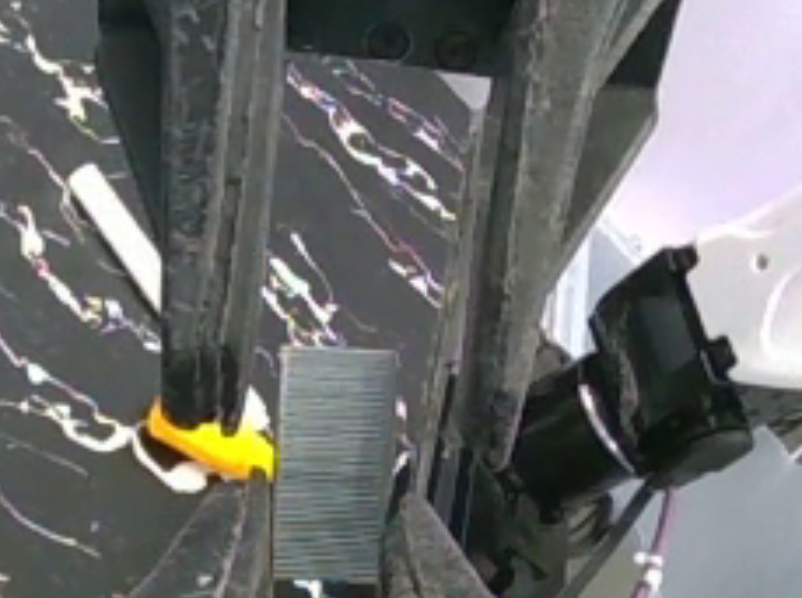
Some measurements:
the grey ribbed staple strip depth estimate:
15 centimeters
